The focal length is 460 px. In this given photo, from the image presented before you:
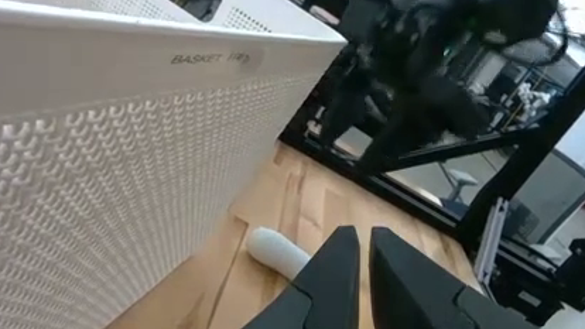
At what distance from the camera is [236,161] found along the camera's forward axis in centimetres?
28.2

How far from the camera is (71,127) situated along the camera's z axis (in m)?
0.114

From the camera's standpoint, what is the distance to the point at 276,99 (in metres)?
0.253

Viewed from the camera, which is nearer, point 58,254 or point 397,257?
point 397,257

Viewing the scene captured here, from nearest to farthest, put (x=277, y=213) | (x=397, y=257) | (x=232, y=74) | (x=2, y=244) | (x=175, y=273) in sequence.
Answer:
(x=397, y=257) → (x=2, y=244) → (x=232, y=74) → (x=175, y=273) → (x=277, y=213)

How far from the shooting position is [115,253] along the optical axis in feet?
0.683

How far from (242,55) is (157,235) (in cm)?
12.3

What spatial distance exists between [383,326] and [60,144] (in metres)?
0.088

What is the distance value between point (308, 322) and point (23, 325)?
16.3cm

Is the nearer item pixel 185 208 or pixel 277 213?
pixel 185 208

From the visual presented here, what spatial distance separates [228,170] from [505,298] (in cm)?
83.5

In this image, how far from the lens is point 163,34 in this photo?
11.5cm

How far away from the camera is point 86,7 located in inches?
16.11

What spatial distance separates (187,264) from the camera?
0.402 m

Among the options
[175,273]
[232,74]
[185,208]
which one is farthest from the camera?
[175,273]

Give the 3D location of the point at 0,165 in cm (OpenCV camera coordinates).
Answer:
(-6.3, 0.0, 10.2)

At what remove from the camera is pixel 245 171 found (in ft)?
1.049

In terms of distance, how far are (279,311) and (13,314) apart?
14.1 centimetres

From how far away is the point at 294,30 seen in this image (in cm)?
35.2

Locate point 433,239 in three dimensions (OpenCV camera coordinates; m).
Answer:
(0.249, 0.133, 0.794)

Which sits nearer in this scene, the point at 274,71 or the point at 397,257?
the point at 397,257

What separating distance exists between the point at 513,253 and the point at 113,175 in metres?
0.947

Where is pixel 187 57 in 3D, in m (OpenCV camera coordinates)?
(-0.030, -0.031, 0.133)
